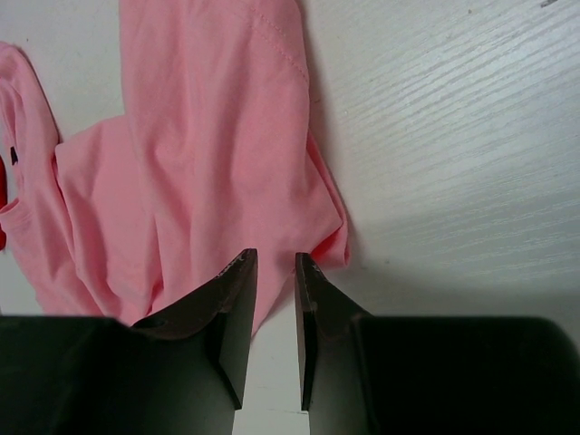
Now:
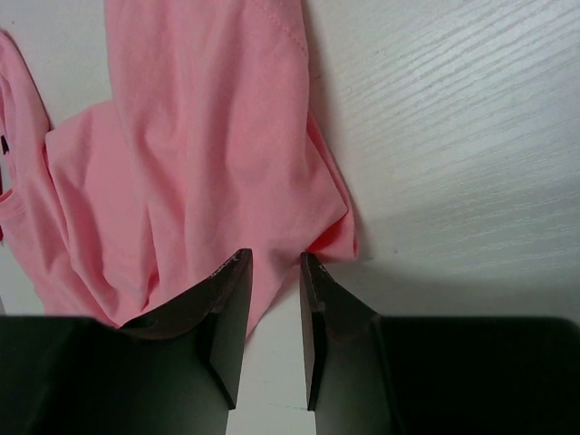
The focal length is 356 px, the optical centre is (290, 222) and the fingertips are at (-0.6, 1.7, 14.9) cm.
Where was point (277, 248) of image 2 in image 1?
[277, 257]
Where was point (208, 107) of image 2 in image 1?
[216, 126]
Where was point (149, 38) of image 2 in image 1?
[161, 61]
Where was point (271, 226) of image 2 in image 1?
[272, 237]
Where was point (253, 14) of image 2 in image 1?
[259, 44]
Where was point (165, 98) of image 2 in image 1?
[175, 116]
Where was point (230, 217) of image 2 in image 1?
[234, 228]
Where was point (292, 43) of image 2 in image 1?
[294, 70]
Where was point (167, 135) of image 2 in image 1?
[175, 151]
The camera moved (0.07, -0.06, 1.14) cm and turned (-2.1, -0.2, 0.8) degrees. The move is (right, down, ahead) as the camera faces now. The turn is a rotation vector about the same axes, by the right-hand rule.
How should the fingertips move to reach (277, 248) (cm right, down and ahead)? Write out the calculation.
Same point in image 1: (277, 257)
Lens distortion: small
Without the rotation = (277, 257) rotated by (2.1, 0.2, -0.8) degrees = (279, 244)
Shift in y = 244 - 248 = -4 px, too small to triangulate
Estimated depth ≈ 15.7 cm
Right of the camera = (x - centre x) × depth / focal length = (277 - 290) × 15.7 / 356 = -0.6 cm
Down from the camera = (y - centre y) × depth / focal length = (248 - 222) × 15.7 / 356 = 1.1 cm
Offset = (right, down, depth) - fingertips = (-0.6, 1.1, 15.7) - (-0.6, 1.7, 14.9) = (0.0, -0.6, 0.8) cm
Is that point where the fingertips would close? maybe
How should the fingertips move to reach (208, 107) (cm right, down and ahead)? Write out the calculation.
Same point in image 1: (216, 126)
Lens distortion: small
Without the rotation = (216, 126) rotated by (2.1, 0.2, -0.8) degrees = (215, 113)
Shift in x = 215 - 208 = 7 px, too small to triangulate
Estimated depth ≈ 15.3 cm
Right of the camera = (x - centre x) × depth / focal length = (208 - 290) × 15.3 / 356 = -3.5 cm
Down from the camera = (y - centre y) × depth / focal length = (107 - 222) × 15.3 / 356 = -4.9 cm
Offset = (right, down, depth) - fingertips = (-3.5, -4.9, 15.3) - (-0.6, 1.7, 14.9) = (-2.9, -6.6, 0.4) cm
Is that point where the fingertips would close? no
